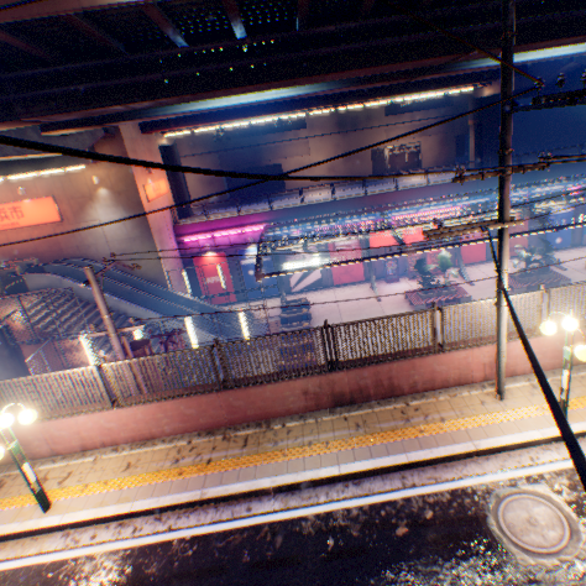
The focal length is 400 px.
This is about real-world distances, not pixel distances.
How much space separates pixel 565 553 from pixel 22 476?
35.9ft

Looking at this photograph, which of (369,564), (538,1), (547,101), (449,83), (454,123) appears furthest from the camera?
(454,123)

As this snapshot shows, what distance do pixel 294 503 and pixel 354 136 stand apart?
47.3 m

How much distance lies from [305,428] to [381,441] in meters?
1.80

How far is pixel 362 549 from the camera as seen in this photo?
653cm

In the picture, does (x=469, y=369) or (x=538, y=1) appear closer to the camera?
(x=469, y=369)

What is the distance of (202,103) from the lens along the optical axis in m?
17.3

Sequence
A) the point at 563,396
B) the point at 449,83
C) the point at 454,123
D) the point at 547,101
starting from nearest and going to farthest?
the point at 547,101, the point at 563,396, the point at 449,83, the point at 454,123

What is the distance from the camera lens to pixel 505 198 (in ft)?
23.1

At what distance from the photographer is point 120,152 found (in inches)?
997

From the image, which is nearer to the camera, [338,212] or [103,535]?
[103,535]

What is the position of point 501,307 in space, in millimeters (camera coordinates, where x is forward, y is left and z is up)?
(7822, -4327, -291)

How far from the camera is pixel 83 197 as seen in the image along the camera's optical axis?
26338 millimetres

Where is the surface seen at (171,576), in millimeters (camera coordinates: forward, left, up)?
(6852, 1984, -4718)

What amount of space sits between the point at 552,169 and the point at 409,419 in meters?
30.2

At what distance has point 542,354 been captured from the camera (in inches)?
358

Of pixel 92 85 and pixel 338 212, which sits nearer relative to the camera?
pixel 92 85

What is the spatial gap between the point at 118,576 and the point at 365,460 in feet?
15.5

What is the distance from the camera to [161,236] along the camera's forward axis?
28.6m

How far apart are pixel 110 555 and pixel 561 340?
10.4m

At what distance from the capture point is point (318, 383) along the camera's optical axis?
9337 millimetres

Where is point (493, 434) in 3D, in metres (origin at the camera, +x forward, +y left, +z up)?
(7.86, -4.17, -2.92)

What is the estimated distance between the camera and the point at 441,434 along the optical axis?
26.7ft
